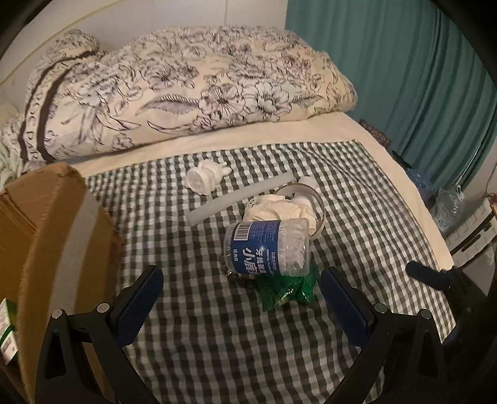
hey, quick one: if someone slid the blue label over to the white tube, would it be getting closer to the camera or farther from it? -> farther
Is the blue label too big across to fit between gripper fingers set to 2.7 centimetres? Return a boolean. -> true
